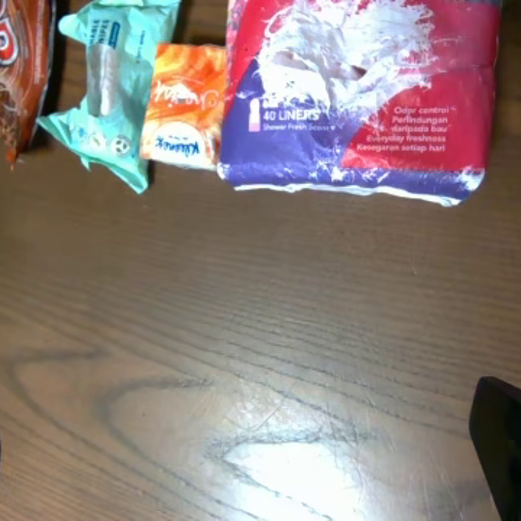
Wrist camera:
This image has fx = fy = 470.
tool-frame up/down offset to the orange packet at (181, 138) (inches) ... 0.8 up
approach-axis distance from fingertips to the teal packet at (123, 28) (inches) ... 9.9
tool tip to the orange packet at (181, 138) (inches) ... 8.4
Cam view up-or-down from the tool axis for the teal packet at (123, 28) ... up
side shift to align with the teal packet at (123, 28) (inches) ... 2.4 to the left
